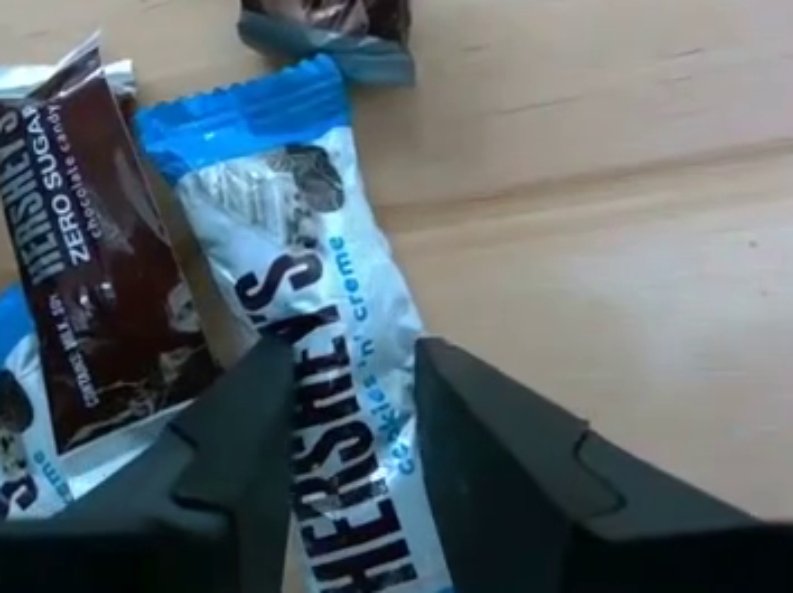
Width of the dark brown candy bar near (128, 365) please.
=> 2.4 cm
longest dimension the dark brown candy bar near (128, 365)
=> 5.8 cm
